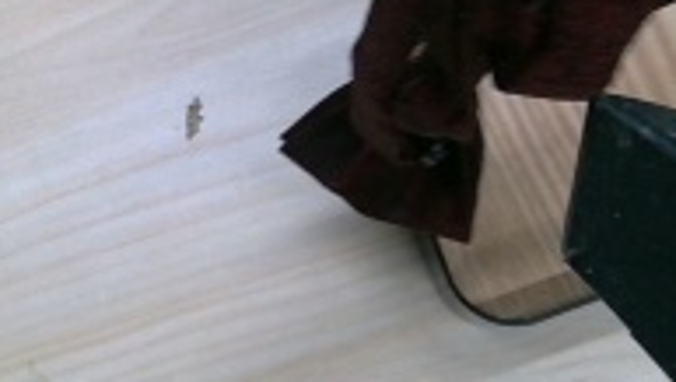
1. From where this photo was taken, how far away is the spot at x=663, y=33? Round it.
approximately 27 cm
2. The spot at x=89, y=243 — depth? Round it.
approximately 26 cm
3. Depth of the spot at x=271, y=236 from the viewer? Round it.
approximately 26 cm
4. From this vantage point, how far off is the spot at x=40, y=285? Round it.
approximately 25 cm
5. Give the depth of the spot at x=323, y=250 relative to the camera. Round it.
approximately 26 cm
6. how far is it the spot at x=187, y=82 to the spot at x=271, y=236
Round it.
approximately 6 cm
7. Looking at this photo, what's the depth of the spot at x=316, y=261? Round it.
approximately 26 cm
